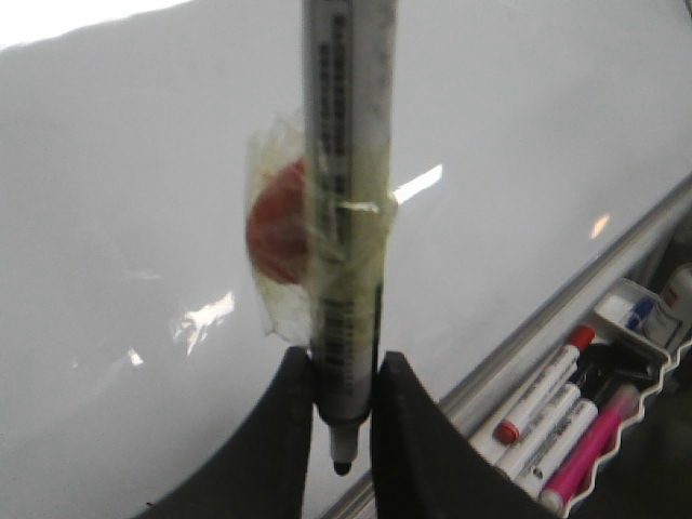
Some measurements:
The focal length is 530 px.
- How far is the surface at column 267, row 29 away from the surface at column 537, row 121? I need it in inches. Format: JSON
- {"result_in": 6}
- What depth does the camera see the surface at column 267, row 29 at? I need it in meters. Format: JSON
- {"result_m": 0.21}
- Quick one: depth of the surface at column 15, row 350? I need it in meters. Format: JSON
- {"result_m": 0.15}
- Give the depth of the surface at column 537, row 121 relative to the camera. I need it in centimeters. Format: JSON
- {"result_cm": 30}
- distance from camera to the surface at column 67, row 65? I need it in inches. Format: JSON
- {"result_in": 7}
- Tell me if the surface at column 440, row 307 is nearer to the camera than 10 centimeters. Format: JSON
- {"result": false}
